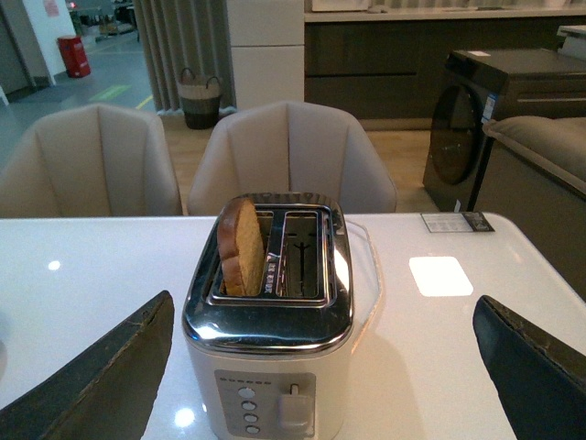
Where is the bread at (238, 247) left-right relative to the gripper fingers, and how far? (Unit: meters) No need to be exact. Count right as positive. -0.06
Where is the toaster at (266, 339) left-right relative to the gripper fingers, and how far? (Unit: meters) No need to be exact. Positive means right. -0.03
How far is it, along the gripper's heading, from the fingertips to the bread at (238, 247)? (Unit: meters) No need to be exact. 0.20
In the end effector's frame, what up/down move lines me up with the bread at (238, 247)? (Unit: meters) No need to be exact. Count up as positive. -0.12
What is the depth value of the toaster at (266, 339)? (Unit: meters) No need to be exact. 0.28
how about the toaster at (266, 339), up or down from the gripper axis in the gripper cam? down
